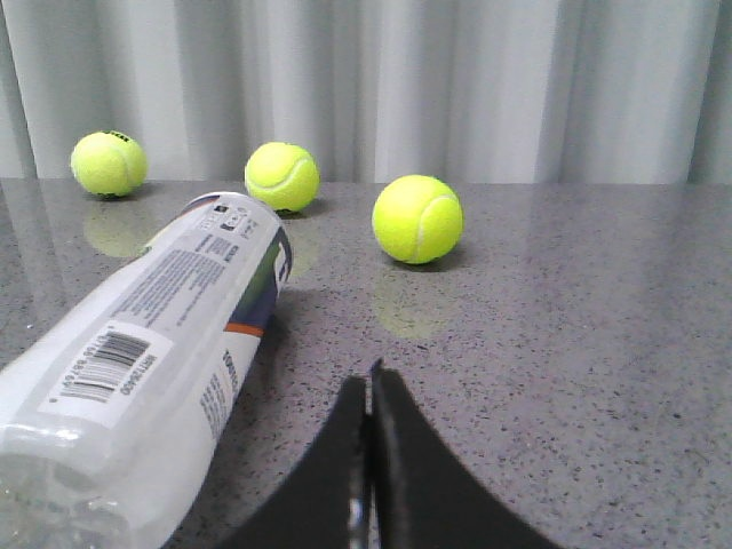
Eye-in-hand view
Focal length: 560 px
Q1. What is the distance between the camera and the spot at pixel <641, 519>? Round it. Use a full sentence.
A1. Looking through the camera, the spot at pixel <641, 519> is about 0.21 meters away.

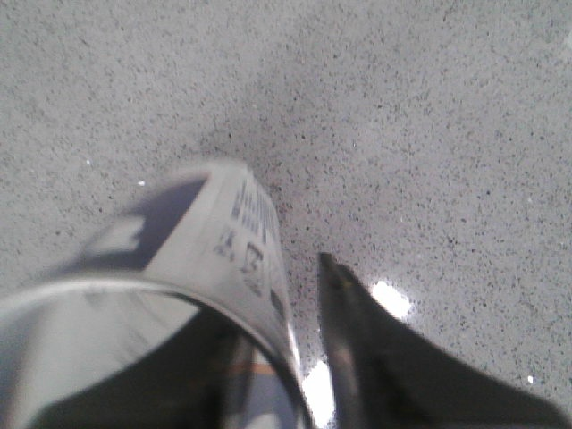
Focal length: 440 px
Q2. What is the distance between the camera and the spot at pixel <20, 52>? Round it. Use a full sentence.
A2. Looking through the camera, the spot at pixel <20, 52> is about 0.34 meters away.

